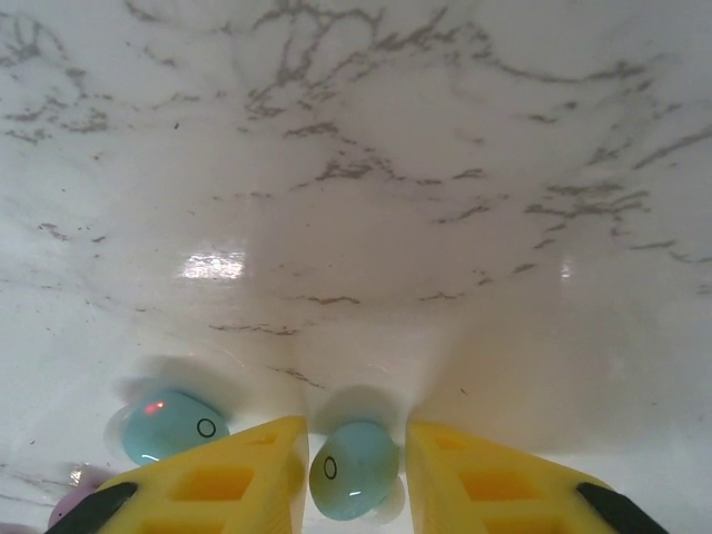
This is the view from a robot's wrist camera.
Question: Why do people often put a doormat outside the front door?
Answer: It lets people wipe dirt off their shoes before going inside.

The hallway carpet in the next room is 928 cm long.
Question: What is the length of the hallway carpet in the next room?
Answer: The hallway carpet is 928 cm long.

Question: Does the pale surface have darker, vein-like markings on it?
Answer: Yes, it has grey-brown, vein-like markings.

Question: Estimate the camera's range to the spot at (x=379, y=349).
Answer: 79 mm.

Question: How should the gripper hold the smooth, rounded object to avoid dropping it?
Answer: Gently but firmly, around its middle.

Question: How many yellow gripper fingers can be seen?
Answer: Two yellow gripper fingers can be seen.

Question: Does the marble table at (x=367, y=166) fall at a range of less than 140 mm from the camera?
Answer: Yes.

